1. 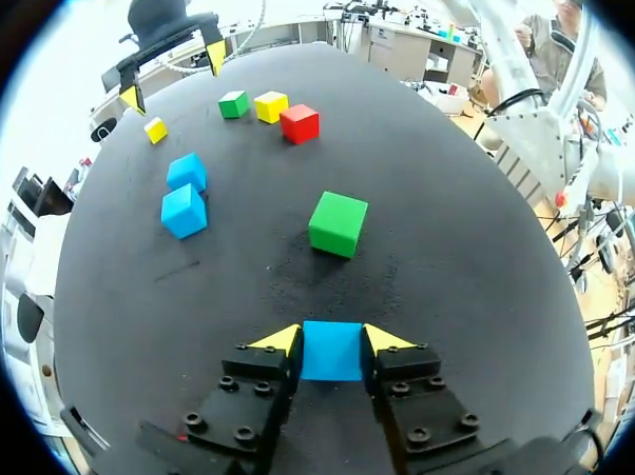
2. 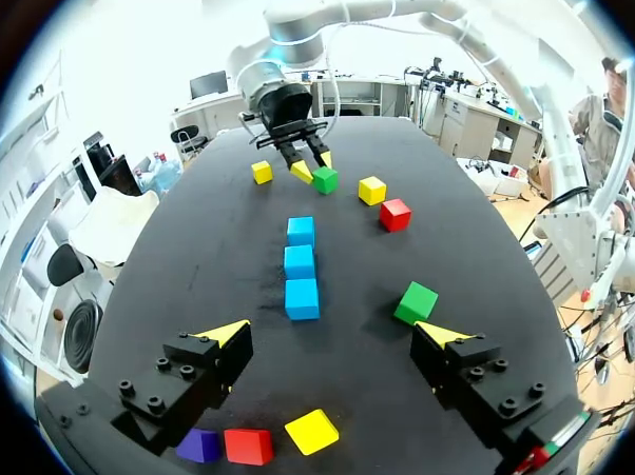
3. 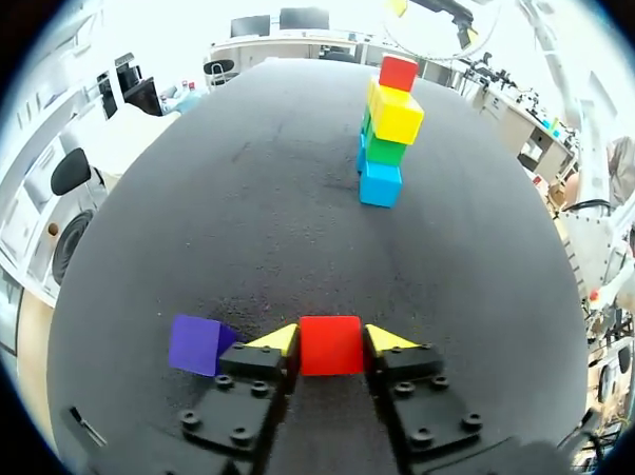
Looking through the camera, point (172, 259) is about 6.0 inches away.
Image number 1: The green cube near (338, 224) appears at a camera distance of 5.3 inches.
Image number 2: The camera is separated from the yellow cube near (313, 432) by 4.6 inches.
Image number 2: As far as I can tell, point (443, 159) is 17.4 inches from the camera.
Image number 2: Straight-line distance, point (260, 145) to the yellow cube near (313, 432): 15.1 inches.
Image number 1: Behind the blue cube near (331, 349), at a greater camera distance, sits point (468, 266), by 1.8 inches.
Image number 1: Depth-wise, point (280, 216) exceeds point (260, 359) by 4.1 inches.
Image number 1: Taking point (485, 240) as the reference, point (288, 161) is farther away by 2.1 inches.
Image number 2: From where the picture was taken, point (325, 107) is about 97.7 inches away.
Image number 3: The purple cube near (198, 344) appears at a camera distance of 3.7 inches.
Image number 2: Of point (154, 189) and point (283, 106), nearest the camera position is point (283, 106).
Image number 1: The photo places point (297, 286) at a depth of 5.8 inches.
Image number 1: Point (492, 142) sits 33.0 inches from the camera.
